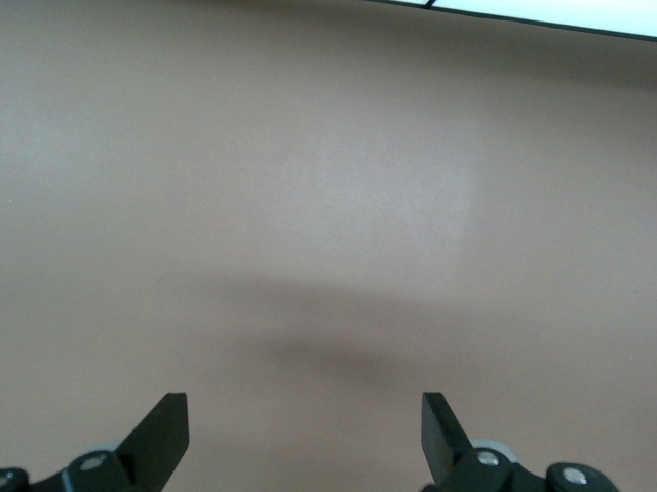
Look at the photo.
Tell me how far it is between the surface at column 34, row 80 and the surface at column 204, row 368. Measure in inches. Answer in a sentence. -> The straight-line distance between the surface at column 34, row 80 and the surface at column 204, row 368 is 17.6 in.
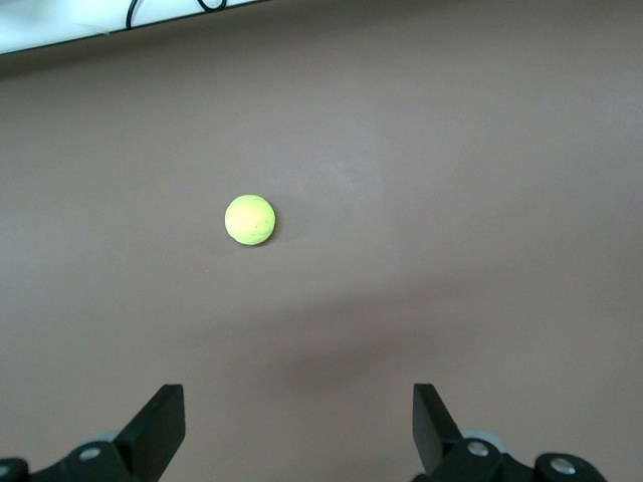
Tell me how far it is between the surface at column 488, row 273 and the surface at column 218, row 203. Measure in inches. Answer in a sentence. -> The straight-line distance between the surface at column 488, row 273 and the surface at column 218, row 203 is 16.4 in.
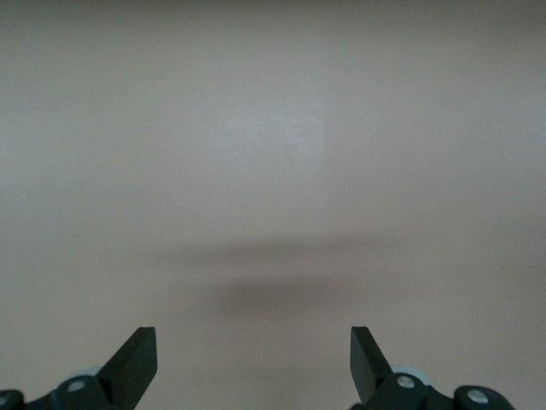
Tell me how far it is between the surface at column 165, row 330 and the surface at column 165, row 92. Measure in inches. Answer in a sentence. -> The straight-line distance between the surface at column 165, row 330 and the surface at column 165, row 92 is 15.9 in.
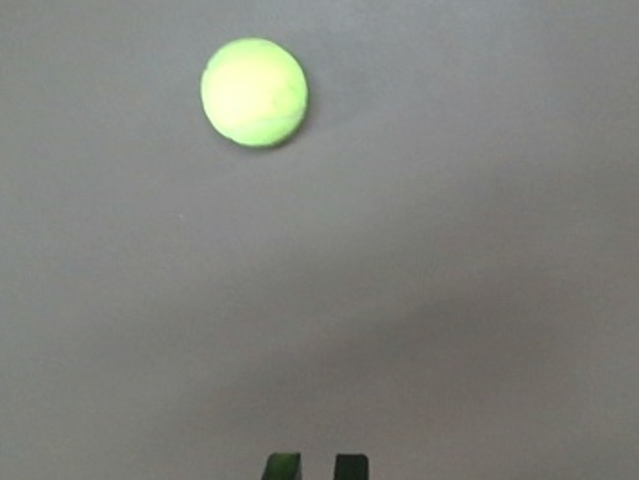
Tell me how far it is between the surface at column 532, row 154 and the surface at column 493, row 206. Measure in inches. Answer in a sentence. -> The straight-line distance between the surface at column 532, row 154 and the surface at column 493, row 206 is 1.6 in.
